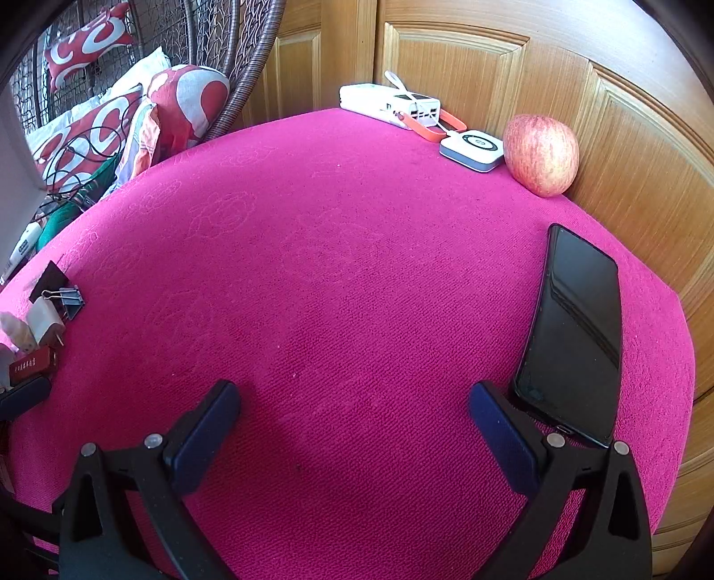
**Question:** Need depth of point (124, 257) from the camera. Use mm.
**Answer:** 176 mm

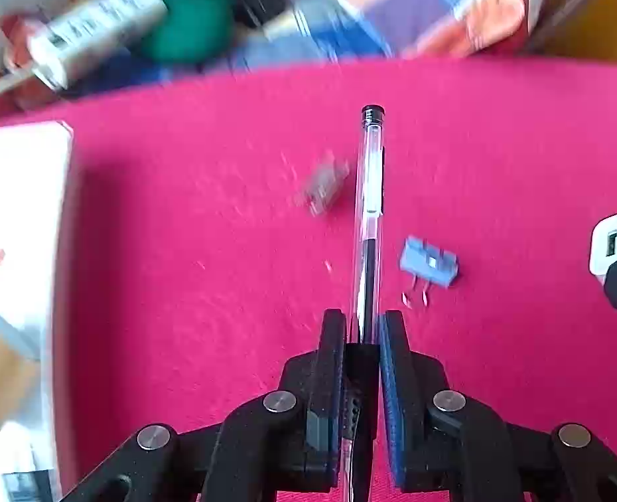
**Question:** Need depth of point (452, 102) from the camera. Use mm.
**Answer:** 318 mm

